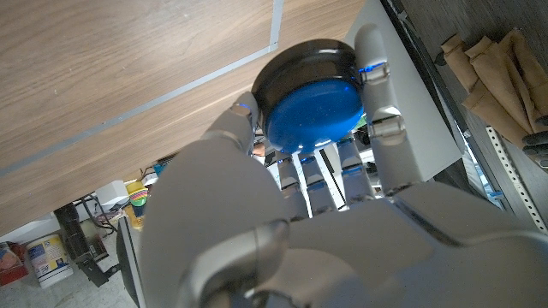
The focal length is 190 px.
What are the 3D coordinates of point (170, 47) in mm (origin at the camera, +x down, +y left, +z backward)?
(-151, 147, -268)

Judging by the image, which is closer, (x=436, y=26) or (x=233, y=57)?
(x=233, y=57)

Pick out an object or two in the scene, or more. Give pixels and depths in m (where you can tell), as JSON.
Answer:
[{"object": "round blue button", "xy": [310, 109]}, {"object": "wooden table", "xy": [104, 68], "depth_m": 0.247}]

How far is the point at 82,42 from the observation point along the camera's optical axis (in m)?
0.208

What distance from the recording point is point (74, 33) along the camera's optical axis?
19.7 centimetres

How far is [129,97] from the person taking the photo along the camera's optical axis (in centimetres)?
31.5

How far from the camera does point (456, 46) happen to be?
4.030 feet

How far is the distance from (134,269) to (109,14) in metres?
0.906

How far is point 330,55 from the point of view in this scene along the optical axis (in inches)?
4.24

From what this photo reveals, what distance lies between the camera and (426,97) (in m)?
1.643

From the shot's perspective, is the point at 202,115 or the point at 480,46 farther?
the point at 480,46

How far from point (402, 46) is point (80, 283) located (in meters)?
2.796

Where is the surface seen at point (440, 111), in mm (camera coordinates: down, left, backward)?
(-408, -1419, -1625)

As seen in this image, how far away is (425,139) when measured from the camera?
5.324ft

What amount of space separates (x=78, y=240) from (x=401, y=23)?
240.1 cm

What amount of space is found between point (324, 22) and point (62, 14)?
402mm

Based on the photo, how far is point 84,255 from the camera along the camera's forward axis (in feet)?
2.090

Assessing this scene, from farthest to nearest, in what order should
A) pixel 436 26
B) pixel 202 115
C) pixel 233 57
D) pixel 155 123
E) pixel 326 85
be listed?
pixel 436 26 → pixel 202 115 → pixel 155 123 → pixel 233 57 → pixel 326 85
